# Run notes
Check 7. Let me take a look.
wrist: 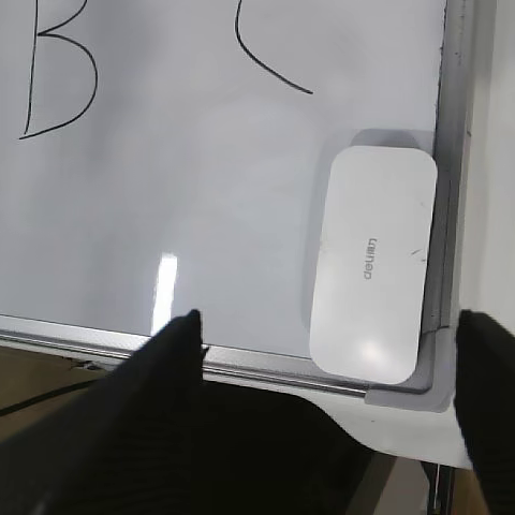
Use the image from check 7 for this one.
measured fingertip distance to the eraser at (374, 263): 17.8cm.
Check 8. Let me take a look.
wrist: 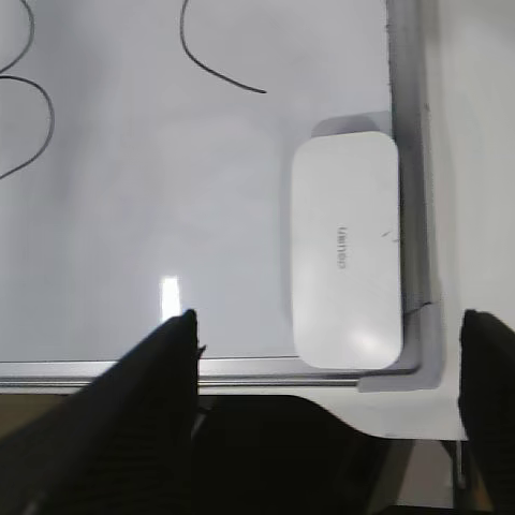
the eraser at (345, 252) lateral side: Right.
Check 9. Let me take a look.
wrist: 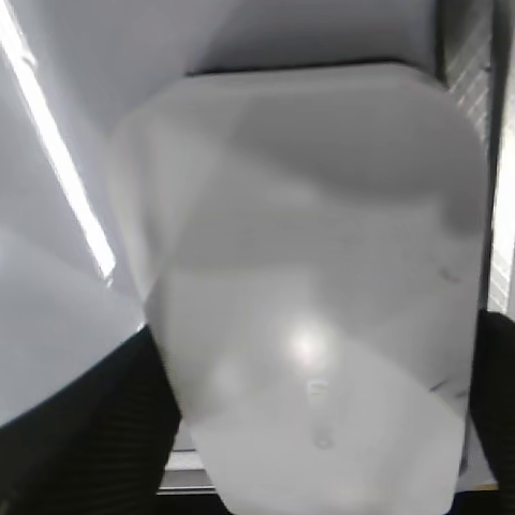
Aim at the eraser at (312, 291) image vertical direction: Up.
